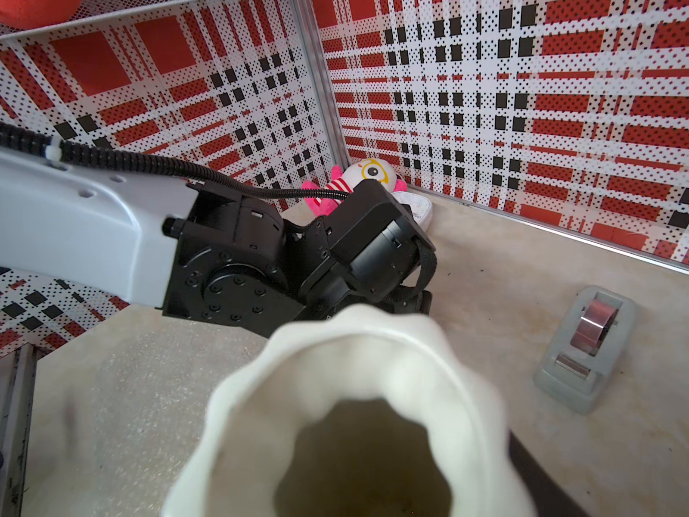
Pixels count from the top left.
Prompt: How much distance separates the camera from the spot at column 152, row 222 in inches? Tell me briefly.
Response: I'd say 6.3 inches.

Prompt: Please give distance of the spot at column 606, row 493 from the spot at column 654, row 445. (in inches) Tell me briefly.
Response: ~2.6 inches

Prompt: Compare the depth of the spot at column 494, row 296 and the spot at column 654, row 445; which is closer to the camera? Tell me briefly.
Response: Going with the spot at column 654, row 445.

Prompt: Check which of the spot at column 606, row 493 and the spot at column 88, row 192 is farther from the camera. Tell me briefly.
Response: It would be the spot at column 606, row 493.

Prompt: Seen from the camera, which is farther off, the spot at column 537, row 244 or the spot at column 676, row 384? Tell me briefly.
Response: I'd go with the spot at column 537, row 244.

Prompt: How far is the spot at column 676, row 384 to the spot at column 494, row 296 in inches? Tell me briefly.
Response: My estimate is 7.5 inches.

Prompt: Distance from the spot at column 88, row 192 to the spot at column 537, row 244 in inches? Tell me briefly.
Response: I get 21.3 inches.

